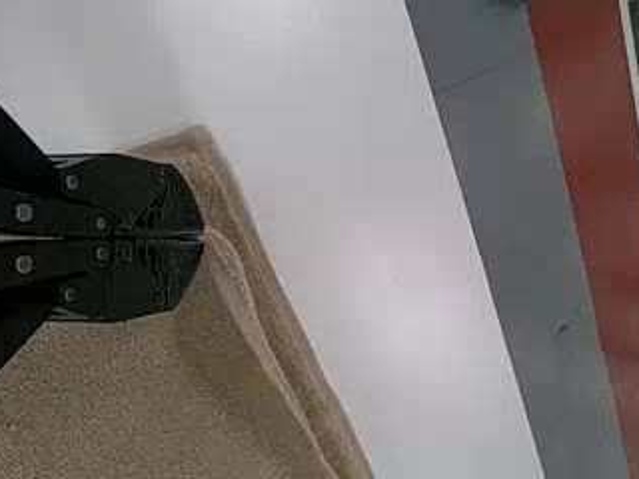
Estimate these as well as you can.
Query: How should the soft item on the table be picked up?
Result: Pinch it firmly near a corner or folded edge and lift slowly so that the layers stay together.
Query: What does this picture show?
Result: A black gripper is at the edge of a folded tan cloth on a white table, with a grey and red floor beyond.
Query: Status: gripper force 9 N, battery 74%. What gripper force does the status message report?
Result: 9 N
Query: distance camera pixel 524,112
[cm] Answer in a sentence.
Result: The distance between the camera and pixel 524,112 comes out to 172.1 centimetres.
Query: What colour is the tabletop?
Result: White
